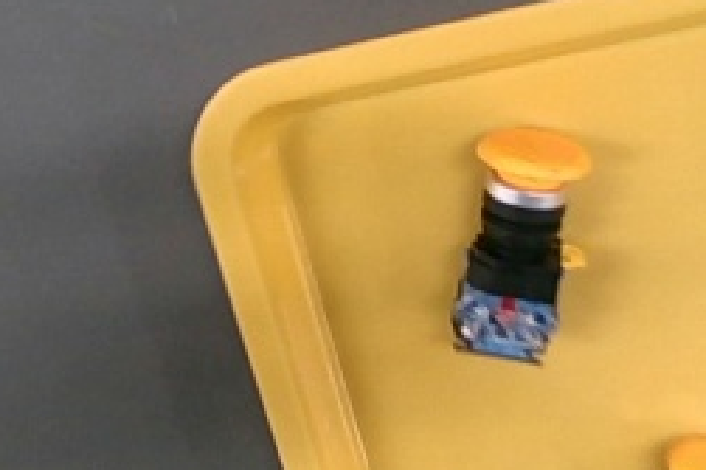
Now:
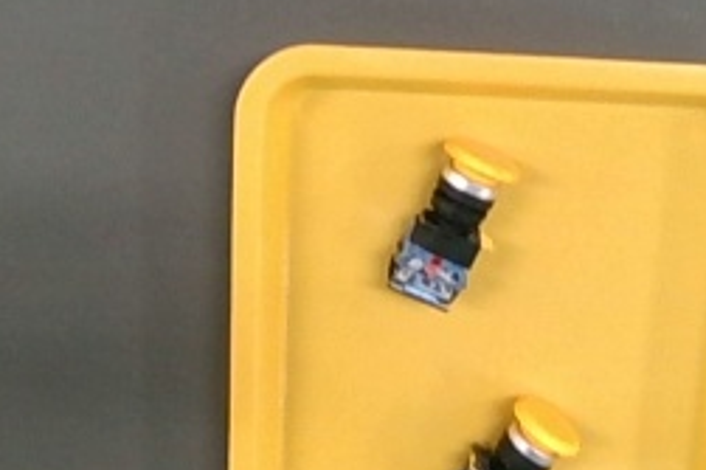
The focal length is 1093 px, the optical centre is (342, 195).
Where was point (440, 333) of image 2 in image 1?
[544, 386]
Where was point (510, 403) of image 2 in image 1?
[664, 454]
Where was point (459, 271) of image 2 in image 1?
[543, 310]
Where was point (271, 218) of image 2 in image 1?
[286, 290]
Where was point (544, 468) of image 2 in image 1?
out of view
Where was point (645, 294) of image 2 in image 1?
out of view
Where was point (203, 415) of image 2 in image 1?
out of view
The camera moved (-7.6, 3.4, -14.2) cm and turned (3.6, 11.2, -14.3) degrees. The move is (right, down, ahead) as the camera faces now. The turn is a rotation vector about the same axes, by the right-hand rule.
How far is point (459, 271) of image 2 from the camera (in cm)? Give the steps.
In image 1: (543, 310)
Lens distortion: small
With the camera's turn undone = (543, 310) rotated by (-3.6, -11.2, 14.3) degrees = (287, 397)
Shift in x = 287 - 459 = -172 px
Pixels from centre = 287 - 342 = -55 px
Depth = (focal length * move right - pixels from centre * move ahead) / shift = (1093 * (-7.6) - (-55) * (-14.2)) / (-172) = (-8306.8 - 781) / (-172) = -9087.8 / (-172) = 52.8 cm
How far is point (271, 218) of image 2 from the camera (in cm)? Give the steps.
In image 1: (286, 290)
Lens distortion: small
With the camera's turn undone = (286, 290) rotated by (-3.6, -11.2, 14.3) degrees = (36, 319)
Shift in x = 36 - 271 = -235 px
Pixels from centre = 36 - 342 = -306 px
Depth = (focal length * move right - pixels from centre * move ahead) / shift = (1093 * (-7.6) - (-306) * (-14.2)) / (-235) = (-8306.8 - 4345.2) / (-235) = -12652 / (-235) = 53.8 cm
